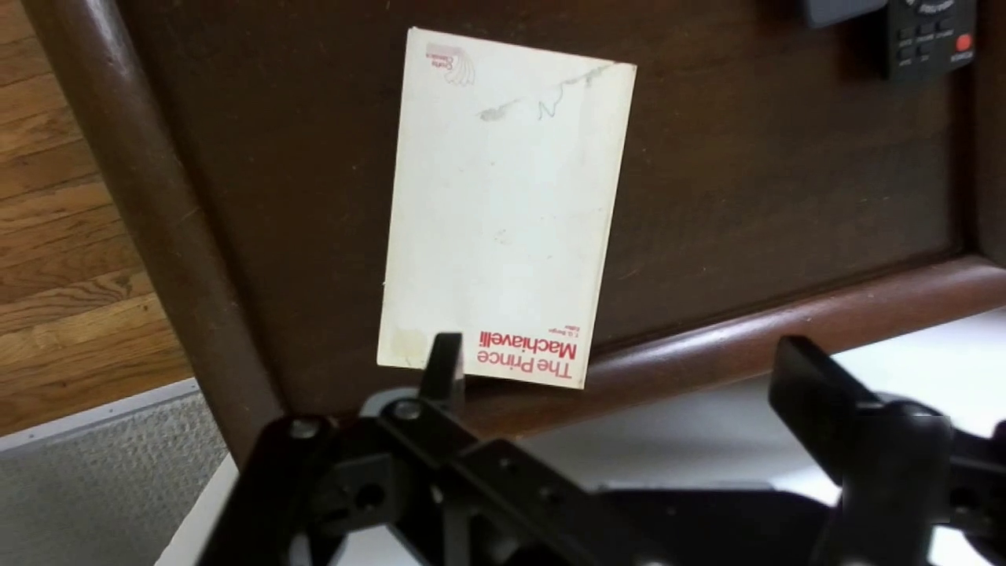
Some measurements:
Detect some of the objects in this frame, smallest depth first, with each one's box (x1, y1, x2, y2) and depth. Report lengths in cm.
1. black remote control: [886, 0, 976, 80]; 31.1 cm
2. white paperback book: [377, 28, 636, 388]; 32.7 cm

